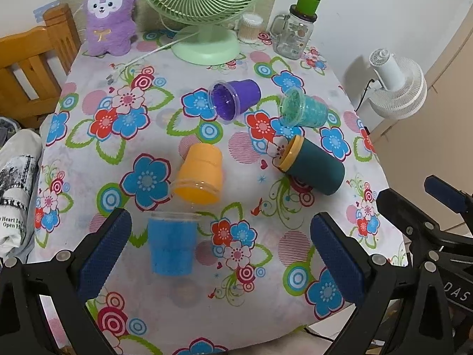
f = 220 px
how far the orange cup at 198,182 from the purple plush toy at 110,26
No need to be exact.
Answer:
About 41 cm.
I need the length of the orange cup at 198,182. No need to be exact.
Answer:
About 9 cm.
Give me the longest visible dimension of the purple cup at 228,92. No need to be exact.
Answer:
About 9 cm.
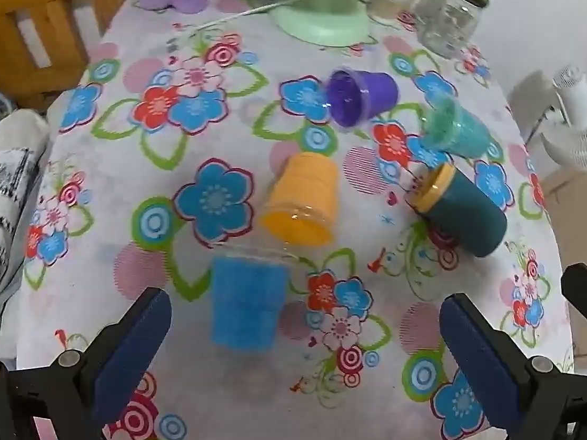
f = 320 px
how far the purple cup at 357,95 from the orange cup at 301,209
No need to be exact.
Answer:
About 18 cm.
